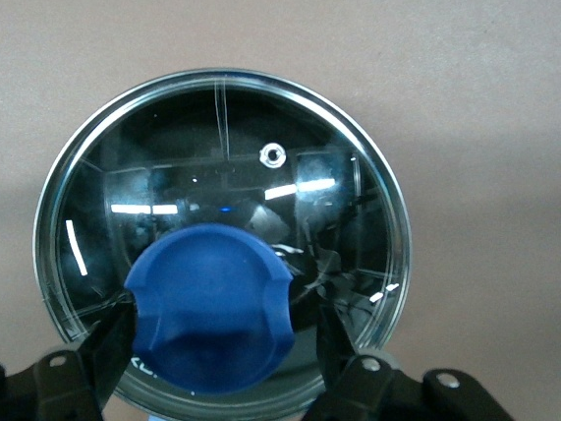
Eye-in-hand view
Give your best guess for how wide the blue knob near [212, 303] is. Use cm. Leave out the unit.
5.2

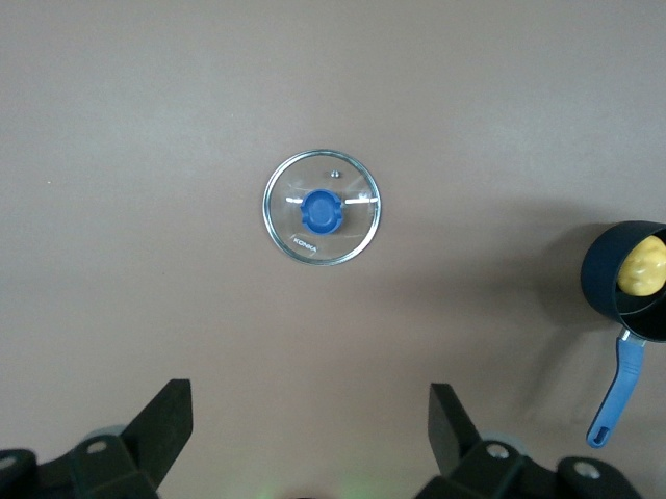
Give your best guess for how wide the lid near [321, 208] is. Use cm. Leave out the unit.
17.3

